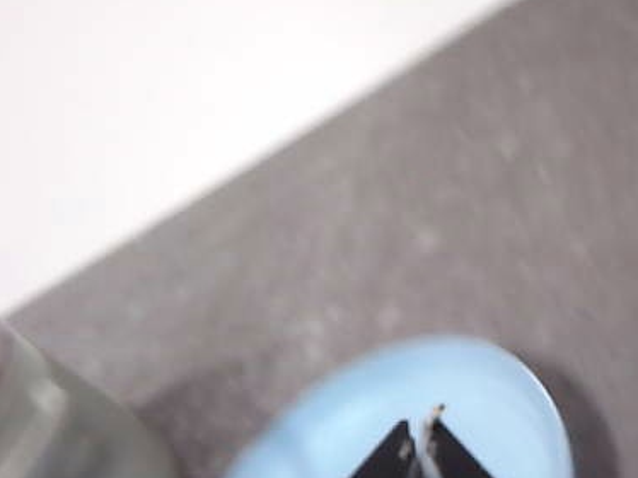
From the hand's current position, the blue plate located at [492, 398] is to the right.
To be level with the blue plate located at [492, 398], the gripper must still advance 185 mm.
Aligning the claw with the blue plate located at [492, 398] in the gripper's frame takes 33 mm to the right and 95 mm down.
